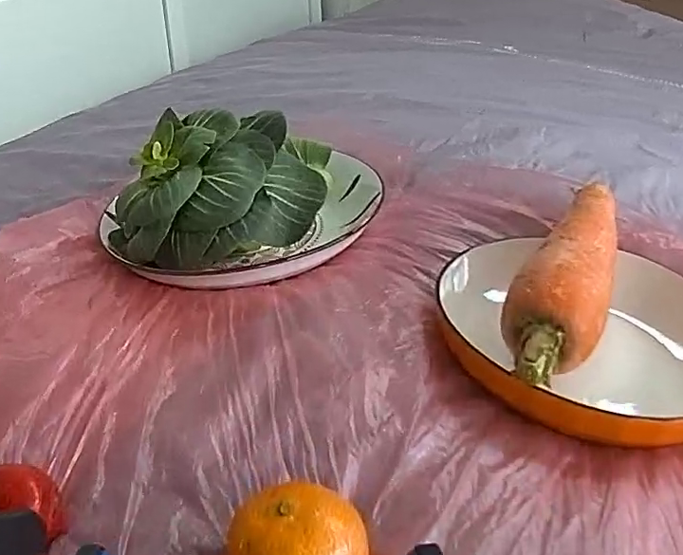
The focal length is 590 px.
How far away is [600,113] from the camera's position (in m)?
0.636

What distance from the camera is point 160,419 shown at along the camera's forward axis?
0.227 meters

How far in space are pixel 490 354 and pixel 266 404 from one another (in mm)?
101

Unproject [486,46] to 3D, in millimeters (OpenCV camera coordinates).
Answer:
(263, -419, 968)

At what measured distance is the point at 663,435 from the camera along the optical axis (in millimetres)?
208

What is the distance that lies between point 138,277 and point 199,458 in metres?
0.151

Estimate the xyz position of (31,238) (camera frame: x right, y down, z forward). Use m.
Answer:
(-0.198, -0.033, 0.343)

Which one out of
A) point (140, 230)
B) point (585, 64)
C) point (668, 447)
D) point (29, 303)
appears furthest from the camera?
point (585, 64)

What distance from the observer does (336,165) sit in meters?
0.437

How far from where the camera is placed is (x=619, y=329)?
282mm

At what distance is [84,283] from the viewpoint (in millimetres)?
320

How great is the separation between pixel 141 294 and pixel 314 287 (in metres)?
0.095

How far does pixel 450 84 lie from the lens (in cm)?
69.8

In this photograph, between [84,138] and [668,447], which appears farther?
[84,138]

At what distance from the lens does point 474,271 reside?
0.317 metres

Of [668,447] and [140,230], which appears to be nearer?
[668,447]

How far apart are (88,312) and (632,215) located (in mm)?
352

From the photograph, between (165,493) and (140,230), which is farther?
(140,230)

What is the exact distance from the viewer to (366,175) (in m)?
0.413

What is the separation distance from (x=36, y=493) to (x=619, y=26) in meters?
1.225

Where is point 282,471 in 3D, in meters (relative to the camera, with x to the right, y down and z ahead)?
(-0.021, 0.072, 0.207)

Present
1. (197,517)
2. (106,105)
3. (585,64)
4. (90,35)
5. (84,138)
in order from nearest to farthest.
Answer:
(197,517), (84,138), (106,105), (585,64), (90,35)

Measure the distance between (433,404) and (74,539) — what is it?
15.3 centimetres
